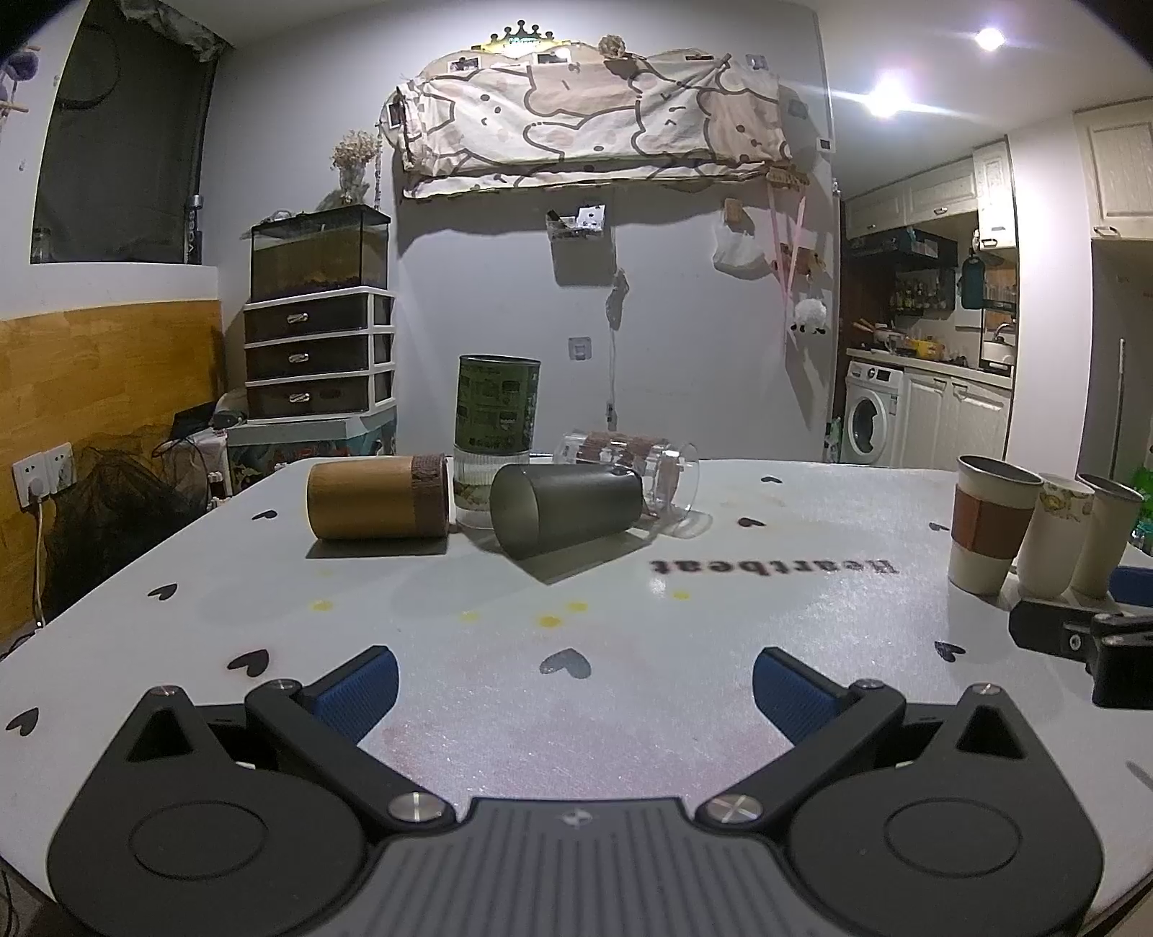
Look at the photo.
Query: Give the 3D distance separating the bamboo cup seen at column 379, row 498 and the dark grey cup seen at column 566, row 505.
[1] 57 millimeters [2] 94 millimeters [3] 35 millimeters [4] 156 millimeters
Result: 4
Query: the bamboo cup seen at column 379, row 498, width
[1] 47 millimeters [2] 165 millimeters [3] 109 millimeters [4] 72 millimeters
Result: 4
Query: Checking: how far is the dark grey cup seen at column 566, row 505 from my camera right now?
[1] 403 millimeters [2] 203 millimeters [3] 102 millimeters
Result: 1
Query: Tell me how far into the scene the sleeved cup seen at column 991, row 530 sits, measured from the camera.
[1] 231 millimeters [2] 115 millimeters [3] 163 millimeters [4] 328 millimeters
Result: 4
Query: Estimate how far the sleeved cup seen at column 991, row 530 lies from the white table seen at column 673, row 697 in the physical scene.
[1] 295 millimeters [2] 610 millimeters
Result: 1
